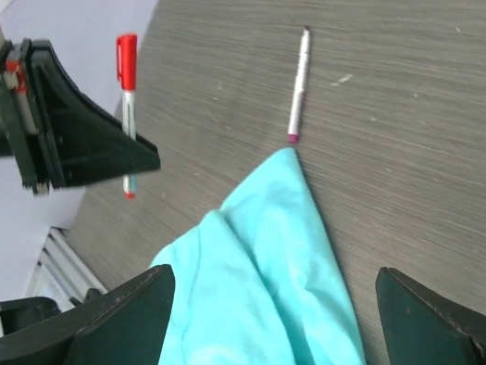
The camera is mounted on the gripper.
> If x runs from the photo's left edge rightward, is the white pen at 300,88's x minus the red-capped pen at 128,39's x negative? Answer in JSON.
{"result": "no"}
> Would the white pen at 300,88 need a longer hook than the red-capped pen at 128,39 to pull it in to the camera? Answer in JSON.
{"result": "yes"}
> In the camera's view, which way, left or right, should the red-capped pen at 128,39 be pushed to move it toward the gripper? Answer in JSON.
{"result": "right"}
